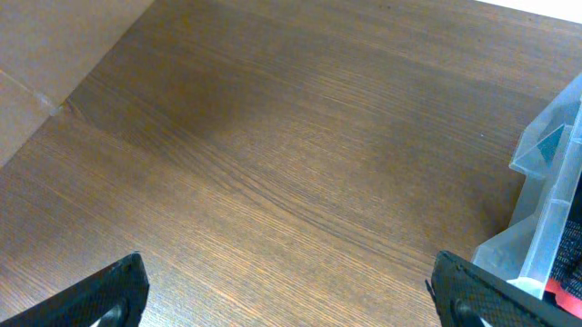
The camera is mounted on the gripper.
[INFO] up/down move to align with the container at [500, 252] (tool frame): 11 centimeters down
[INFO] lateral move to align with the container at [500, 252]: 18 centimeters to the right
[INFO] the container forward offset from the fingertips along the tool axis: 13 centimeters
